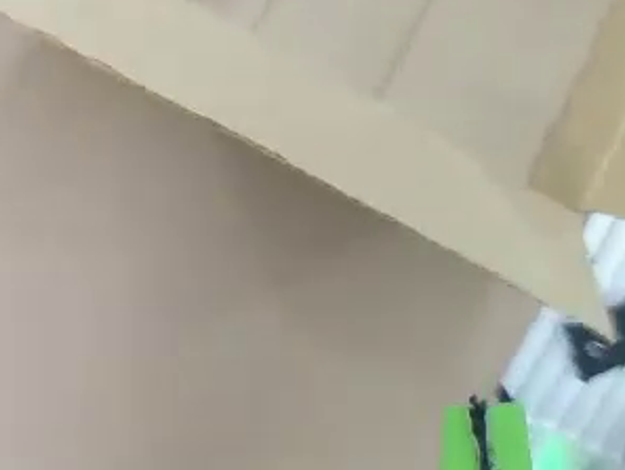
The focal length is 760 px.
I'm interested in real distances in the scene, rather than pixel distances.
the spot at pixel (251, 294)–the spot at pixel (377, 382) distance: 109 mm
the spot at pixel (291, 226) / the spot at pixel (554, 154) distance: 186 mm
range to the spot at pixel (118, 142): 498 mm
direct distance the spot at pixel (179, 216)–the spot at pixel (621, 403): 481 mm
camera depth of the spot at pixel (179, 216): 506 mm
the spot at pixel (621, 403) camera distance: 709 mm
